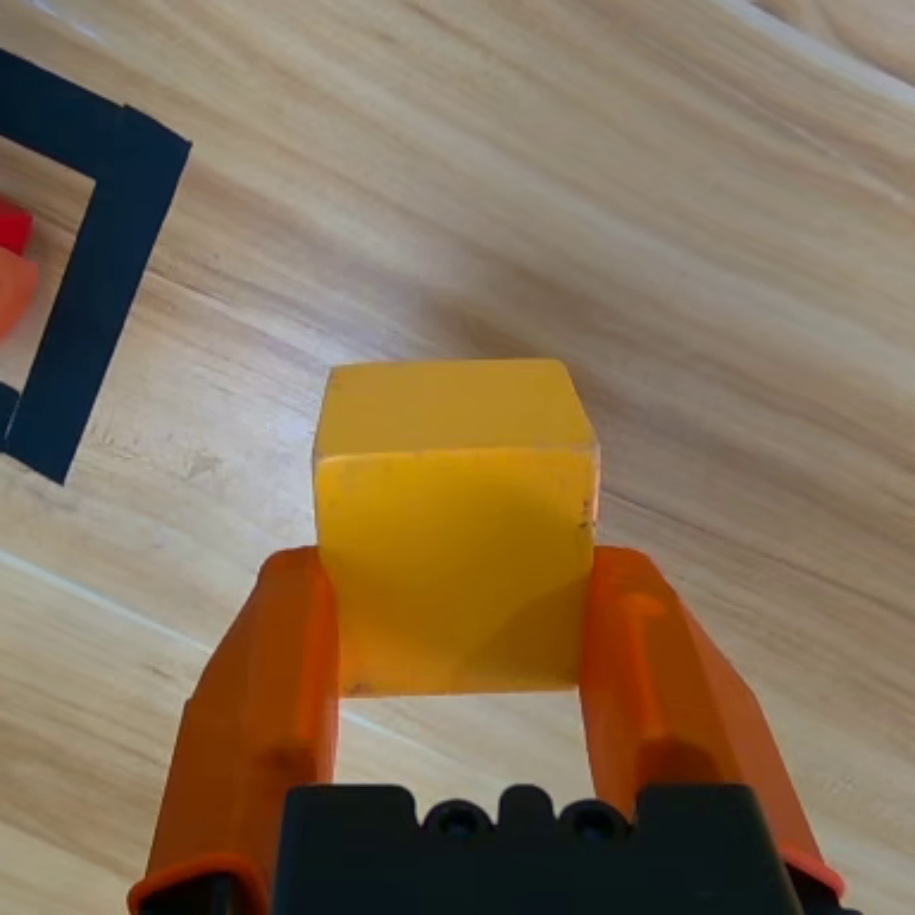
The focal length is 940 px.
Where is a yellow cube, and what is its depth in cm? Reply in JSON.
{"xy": [453, 468], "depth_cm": 12.6}
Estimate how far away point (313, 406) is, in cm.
25.8
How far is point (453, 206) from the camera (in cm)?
24.0
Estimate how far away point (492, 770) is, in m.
0.289
